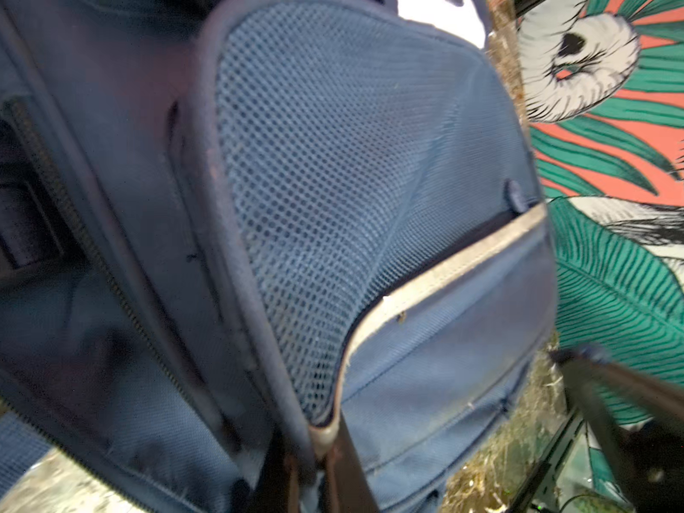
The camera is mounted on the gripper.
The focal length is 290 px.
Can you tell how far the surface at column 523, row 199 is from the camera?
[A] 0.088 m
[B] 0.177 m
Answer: B
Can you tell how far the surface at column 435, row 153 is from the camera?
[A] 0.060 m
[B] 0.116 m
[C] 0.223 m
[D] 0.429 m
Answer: B
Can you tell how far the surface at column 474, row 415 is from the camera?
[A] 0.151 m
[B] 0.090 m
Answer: A
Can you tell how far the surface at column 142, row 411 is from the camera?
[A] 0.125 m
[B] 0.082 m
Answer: A
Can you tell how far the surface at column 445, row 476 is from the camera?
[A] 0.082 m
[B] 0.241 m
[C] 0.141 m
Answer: C
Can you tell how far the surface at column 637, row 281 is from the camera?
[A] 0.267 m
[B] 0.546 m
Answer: B
